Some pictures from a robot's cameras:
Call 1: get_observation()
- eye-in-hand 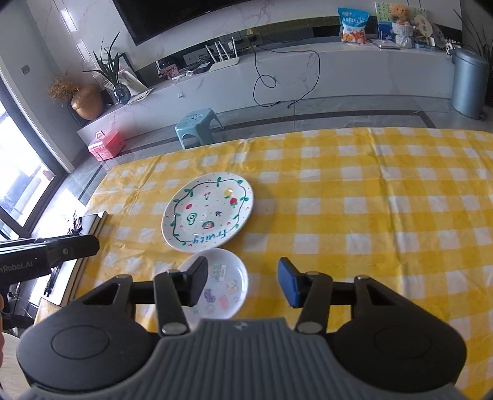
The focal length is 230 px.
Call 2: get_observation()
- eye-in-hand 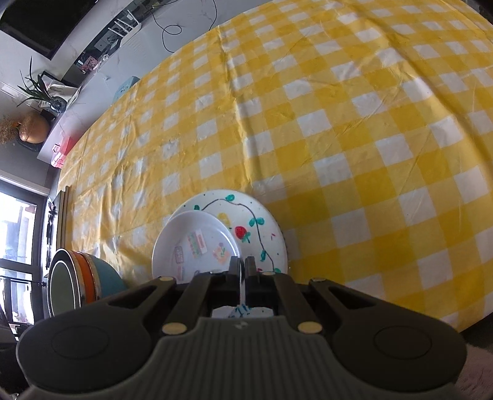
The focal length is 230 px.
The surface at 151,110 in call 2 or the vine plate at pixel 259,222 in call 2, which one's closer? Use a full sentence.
From the camera's viewpoint, the closer of the vine plate at pixel 259,222 in call 2 and the surface at 151,110 in call 2 is the vine plate at pixel 259,222 in call 2.

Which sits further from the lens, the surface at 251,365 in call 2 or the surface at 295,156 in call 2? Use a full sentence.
Of the two, the surface at 295,156 in call 2 and the surface at 251,365 in call 2, the farther is the surface at 295,156 in call 2.

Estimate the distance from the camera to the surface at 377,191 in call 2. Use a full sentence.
Measured from the camera, the surface at 377,191 in call 2 is 17.2cm away.

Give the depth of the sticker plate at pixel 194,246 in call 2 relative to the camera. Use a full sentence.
The sticker plate at pixel 194,246 in call 2 lies at roughly 17.6cm from the camera.

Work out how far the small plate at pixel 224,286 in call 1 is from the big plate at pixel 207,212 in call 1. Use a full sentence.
From the small plate at pixel 224,286 in call 1 to the big plate at pixel 207,212 in call 1 it is 11.9cm.

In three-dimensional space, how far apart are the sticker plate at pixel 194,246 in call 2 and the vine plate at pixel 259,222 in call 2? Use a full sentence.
The distance from the sticker plate at pixel 194,246 in call 2 to the vine plate at pixel 259,222 in call 2 is 5.8cm.

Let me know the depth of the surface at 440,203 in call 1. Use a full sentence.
The surface at 440,203 in call 1 has a depth from the camera of 22.3cm.

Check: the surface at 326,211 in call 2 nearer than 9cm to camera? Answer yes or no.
no

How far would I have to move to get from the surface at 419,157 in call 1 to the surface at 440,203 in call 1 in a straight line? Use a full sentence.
distance from the surface at 419,157 in call 1 to the surface at 440,203 in call 1 is roughly 9.4cm

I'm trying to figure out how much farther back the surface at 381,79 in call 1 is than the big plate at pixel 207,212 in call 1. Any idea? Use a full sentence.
How much farther the surface at 381,79 in call 1 is than the big plate at pixel 207,212 in call 1 from the camera: 69.0cm.

